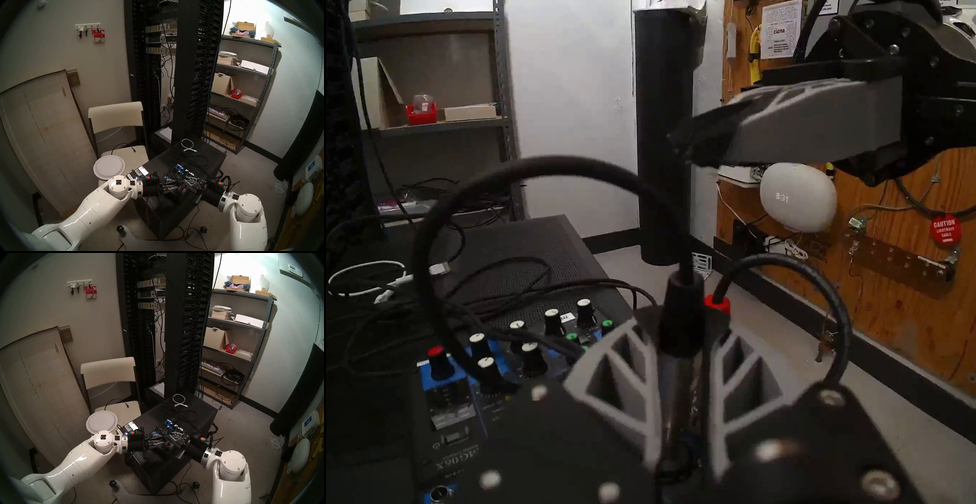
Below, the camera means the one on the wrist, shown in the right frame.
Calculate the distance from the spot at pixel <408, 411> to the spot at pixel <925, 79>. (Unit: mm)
roughly 310 mm

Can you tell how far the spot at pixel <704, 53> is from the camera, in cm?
Depth: 149.6 cm.

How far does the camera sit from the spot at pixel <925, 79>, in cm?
11.8 cm, roughly.

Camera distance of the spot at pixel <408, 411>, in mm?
About 189 mm.

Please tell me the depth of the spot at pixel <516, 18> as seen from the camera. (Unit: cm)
The depth is 139.7 cm.

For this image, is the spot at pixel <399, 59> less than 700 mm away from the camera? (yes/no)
no

